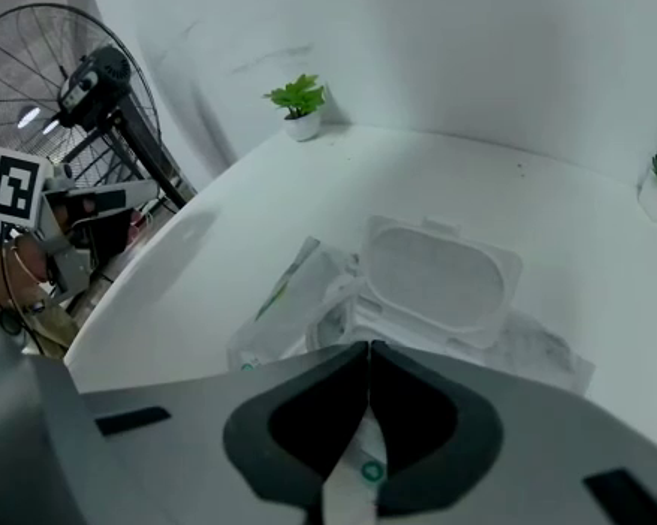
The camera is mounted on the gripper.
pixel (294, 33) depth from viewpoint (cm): 26.0
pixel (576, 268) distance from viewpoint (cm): 11.8
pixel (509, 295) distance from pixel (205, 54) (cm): 73.6
